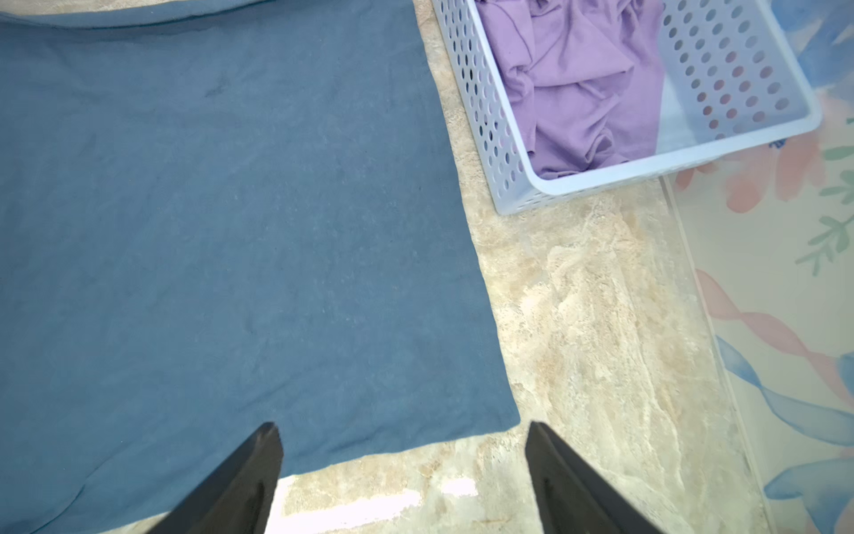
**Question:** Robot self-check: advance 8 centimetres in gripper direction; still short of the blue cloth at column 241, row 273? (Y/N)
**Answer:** Y.

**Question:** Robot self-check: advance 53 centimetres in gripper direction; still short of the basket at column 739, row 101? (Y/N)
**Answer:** N.

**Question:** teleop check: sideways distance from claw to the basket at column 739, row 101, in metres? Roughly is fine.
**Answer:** Right by 0.30 metres.

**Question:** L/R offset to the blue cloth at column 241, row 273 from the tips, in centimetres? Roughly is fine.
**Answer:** Left by 15 centimetres.

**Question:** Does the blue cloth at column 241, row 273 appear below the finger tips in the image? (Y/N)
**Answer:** N.

